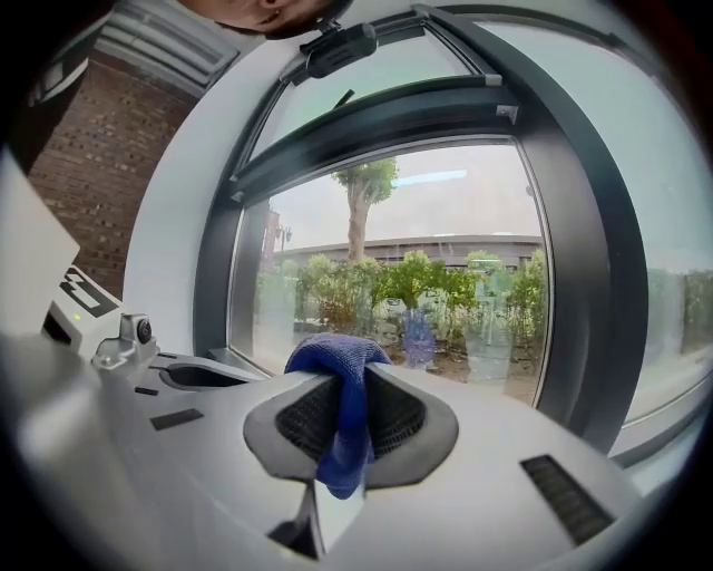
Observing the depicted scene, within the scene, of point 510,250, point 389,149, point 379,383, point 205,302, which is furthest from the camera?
point 205,302

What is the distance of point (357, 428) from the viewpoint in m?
0.09

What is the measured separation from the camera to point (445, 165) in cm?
27.9

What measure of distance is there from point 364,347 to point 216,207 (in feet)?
2.30

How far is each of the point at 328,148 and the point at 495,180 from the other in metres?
0.36

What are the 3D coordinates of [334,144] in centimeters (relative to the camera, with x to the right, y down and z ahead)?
(-4.8, -30.8, 31.7)

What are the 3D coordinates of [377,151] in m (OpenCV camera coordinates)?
(0.046, -0.286, 0.316)

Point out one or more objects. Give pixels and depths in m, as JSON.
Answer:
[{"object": "cloth", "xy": [352, 410], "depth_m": 0.087}]

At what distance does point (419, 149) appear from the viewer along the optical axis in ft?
0.97

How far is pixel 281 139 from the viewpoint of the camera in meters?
0.35

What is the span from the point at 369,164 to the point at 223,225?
548mm

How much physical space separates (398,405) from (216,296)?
2.268 ft

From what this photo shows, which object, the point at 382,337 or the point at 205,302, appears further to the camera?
the point at 205,302

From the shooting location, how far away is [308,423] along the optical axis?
2.53 inches

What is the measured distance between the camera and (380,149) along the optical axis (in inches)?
12.27

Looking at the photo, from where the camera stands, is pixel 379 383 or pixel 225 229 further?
pixel 225 229

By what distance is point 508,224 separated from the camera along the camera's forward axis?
22.1 cm

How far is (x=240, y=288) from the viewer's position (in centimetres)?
55.1
